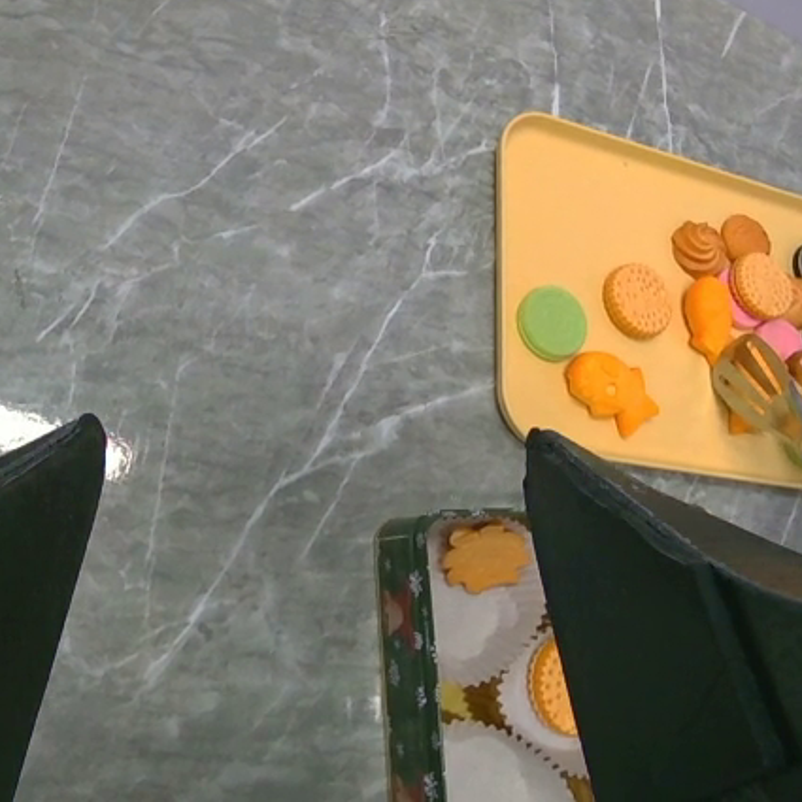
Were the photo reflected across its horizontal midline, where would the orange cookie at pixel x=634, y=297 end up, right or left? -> Right
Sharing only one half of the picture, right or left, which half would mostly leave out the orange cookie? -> Left
